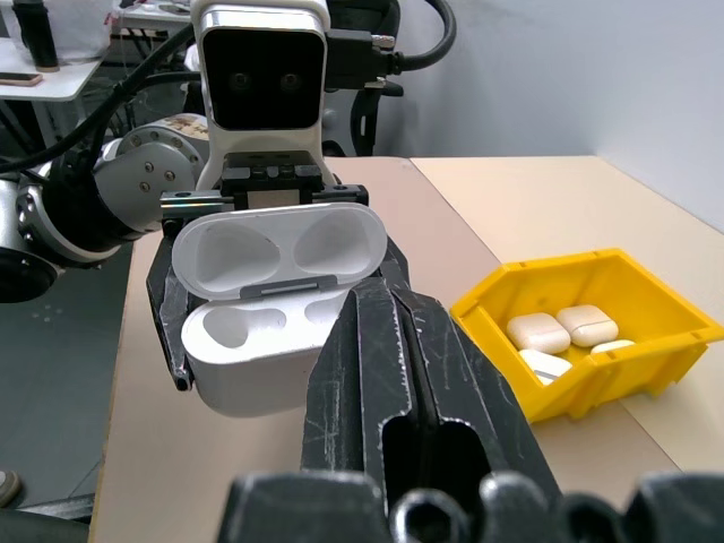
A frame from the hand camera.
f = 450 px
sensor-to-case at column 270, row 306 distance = 12.5 cm
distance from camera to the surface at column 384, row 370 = 6.5 cm
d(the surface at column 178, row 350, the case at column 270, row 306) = 2.7 cm
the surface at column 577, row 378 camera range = 28.7 cm
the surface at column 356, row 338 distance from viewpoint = 7.1 cm
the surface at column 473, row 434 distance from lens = 5.9 cm
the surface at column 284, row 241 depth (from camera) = 13.3 cm
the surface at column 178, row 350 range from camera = 11.9 cm
